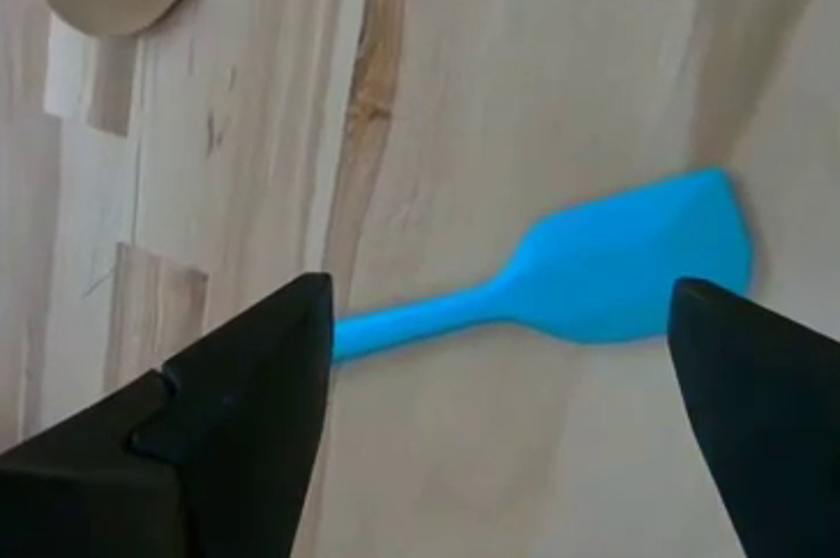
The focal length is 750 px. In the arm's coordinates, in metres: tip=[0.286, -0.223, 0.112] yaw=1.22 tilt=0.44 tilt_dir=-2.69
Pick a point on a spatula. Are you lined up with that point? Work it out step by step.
Spatula: pixel (631, 261)
Spot straight below the gripper: (586, 238)
Offset right in the image ≈ 0.013 m
Offset up in the image ≈ -0.006 m
Image right, in the arm's axes = (cos(yaw), sin(yaw)) = (cos(1.22), sin(1.22)) = (0.344, 0.939)
Image up, in the arm's axes = (-sin(yaw), cos(yaw)) = (-0.939, 0.344)
Move = offset right × image right + offset up × image up = 0.013 × (0.344, 0.939) + (-0.006) × (-0.939, 0.344) = (0.010, 0.010) m
Goal = tip + move = (0.286, -0.223) + (0.010, 0.010) = (0.296, -0.213) m
Distance to move = √(0.010² + 0.010²) = 0.014 m
Lined up (within 0.02 m)? 0.014 < 0.02, so yes
